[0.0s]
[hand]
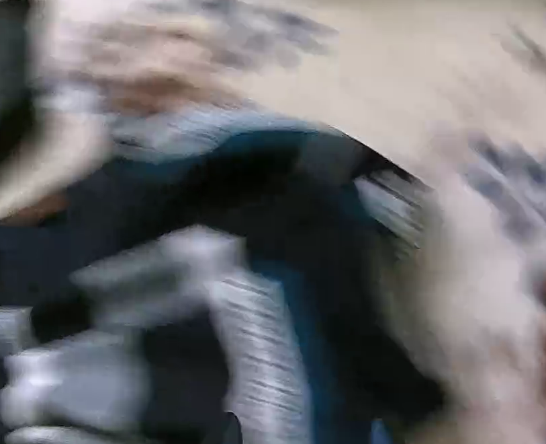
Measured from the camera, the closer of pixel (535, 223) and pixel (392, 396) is pixel (392, 396).
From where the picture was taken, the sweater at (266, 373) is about 193 millimetres away.
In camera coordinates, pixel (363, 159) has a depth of 219 millimetres.
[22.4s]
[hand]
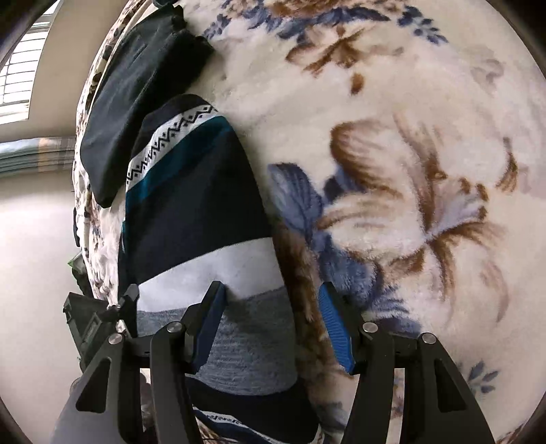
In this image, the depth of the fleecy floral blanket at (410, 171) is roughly 96 millimetres.
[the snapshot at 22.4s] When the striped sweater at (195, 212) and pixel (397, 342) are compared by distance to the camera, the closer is pixel (397, 342).
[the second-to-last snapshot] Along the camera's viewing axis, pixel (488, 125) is 239 millimetres out.
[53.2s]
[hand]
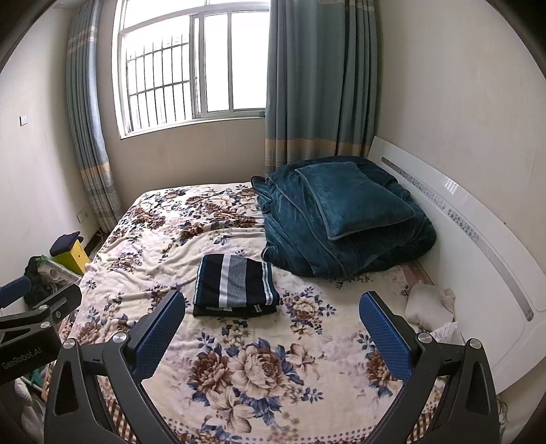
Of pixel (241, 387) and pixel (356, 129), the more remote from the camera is pixel (356, 129).
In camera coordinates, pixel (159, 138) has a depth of 1471 millimetres.
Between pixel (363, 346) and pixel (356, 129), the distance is 1510 millimetres.
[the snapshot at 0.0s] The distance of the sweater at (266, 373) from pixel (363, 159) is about 122 millimetres.
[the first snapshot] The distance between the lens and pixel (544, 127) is 233 millimetres.
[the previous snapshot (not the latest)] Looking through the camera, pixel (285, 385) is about 125 millimetres away.
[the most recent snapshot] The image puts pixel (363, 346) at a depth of 617 millimetres.
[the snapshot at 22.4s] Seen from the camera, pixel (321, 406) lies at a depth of 145 millimetres.
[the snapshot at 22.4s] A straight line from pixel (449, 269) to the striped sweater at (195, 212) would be 165 millimetres long.
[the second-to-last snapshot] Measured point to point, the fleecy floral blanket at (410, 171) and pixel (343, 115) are 53 millimetres apart.
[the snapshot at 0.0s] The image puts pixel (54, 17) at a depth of 362 millimetres.
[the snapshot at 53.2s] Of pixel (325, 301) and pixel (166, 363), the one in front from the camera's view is pixel (166, 363).
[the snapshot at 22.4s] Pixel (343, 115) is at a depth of 111 millimetres.
